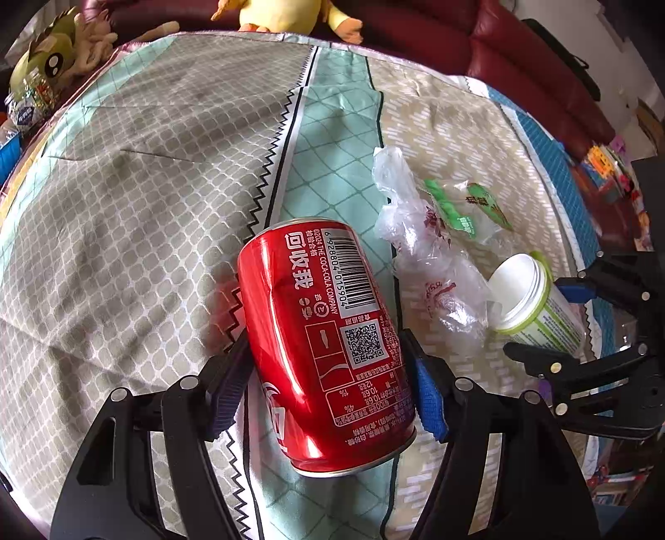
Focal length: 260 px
Tell me the distance from the viewpoint to the dented red cola can near (324, 332). Give it in mm. Answer in JSON.

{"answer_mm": 83}

Tell me the distance from the viewpoint to the spot at pixel (326, 352). Give it in mm. Answer in JSON.

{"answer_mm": 80}

Tell me the distance from the viewpoint to the spot at pixel (177, 369). Give it in mm. Answer in JSON.

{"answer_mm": 110}

Tell me the distance from the viewpoint to the table near (146, 207). Give it in mm. Answer in JSON.

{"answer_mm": 145}

Tell me the distance from the viewpoint to the spot at pixel (498, 140). Give it in mm. Answer in JSON.

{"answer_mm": 294}

Tell me the distance from the viewpoint to the spot at pixel (164, 165). Give it in mm. Answer in JSON.

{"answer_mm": 157}

